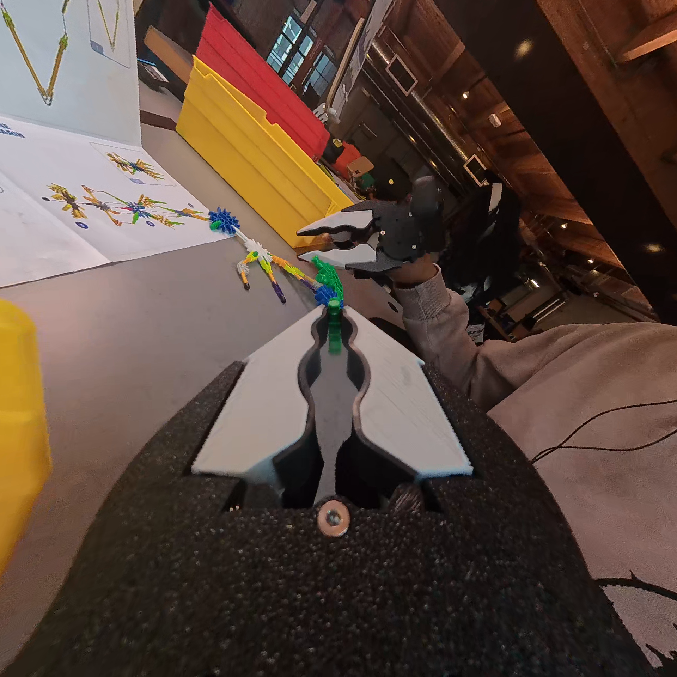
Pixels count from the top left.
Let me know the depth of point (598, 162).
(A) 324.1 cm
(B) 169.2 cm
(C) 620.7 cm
A
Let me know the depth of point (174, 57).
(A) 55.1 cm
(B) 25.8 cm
A
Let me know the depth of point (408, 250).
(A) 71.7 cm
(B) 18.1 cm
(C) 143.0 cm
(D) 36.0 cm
D
